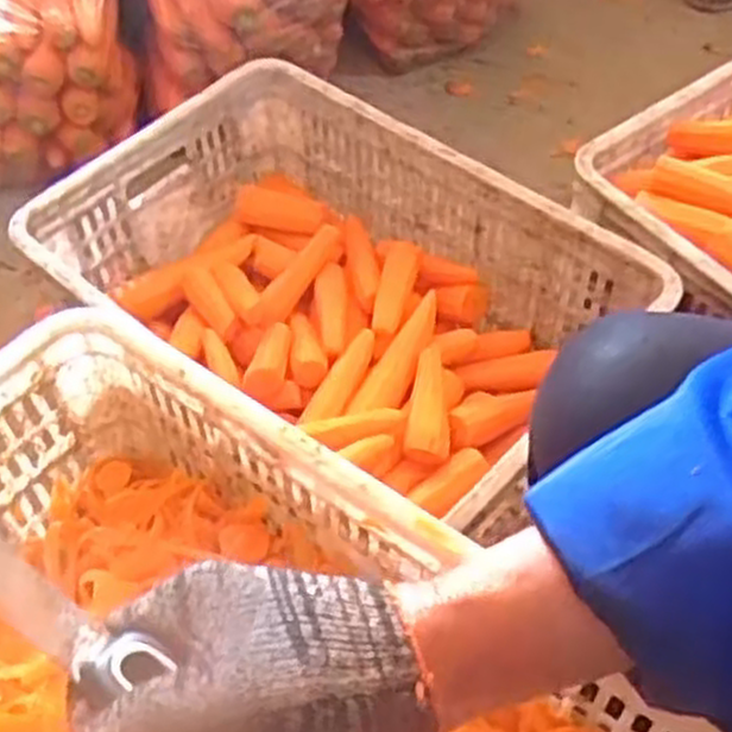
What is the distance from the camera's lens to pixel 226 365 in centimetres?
92.1

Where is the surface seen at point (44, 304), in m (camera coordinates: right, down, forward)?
(-0.413, -0.077, 1.183)

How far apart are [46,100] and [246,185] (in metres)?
0.368

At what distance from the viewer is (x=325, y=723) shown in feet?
0.934

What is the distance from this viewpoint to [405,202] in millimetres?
973

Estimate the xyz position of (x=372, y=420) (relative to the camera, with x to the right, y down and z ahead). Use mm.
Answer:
(5, 51, 845)

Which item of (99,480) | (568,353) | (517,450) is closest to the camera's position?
(568,353)

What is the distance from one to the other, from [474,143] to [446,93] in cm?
10.6

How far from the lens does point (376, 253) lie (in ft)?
3.337

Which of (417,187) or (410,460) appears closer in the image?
(410,460)

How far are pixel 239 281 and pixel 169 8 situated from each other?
19.23 inches

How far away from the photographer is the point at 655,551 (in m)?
0.316

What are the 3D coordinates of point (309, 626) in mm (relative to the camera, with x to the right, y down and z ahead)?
(-19, 85, 299)

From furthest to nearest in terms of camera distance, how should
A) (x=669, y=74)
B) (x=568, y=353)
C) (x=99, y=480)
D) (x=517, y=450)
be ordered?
(x=669, y=74) > (x=99, y=480) > (x=517, y=450) > (x=568, y=353)

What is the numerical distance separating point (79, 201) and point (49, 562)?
1.170ft

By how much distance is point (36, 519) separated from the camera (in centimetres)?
78.4

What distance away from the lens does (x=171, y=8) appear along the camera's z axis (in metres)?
1.249

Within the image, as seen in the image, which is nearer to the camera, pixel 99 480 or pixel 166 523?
pixel 166 523

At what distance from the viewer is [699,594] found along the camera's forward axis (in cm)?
32.2

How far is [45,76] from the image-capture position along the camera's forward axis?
1205mm

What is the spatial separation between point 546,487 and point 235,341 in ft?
2.030

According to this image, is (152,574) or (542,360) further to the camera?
(542,360)

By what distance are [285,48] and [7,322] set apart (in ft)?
1.699
